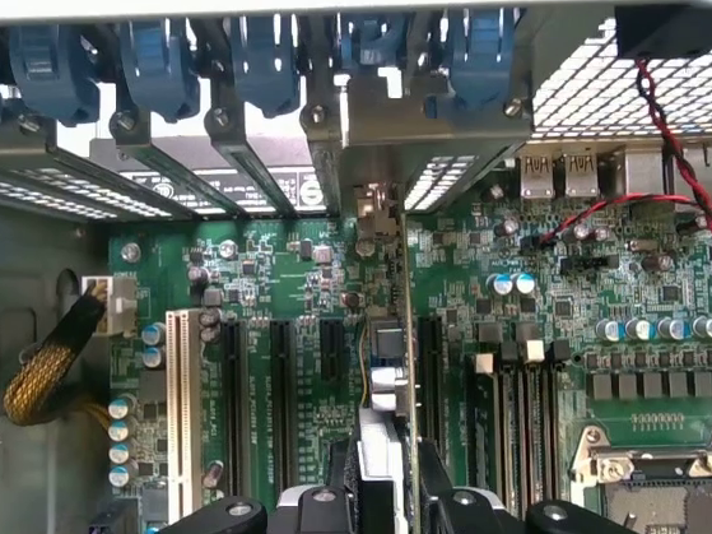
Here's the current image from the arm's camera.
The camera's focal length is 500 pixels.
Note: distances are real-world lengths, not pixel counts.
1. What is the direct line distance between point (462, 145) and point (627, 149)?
110 mm
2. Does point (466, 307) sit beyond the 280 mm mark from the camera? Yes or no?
No
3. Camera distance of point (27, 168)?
115 mm
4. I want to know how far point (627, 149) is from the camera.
188 mm
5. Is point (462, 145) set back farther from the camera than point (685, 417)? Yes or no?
No
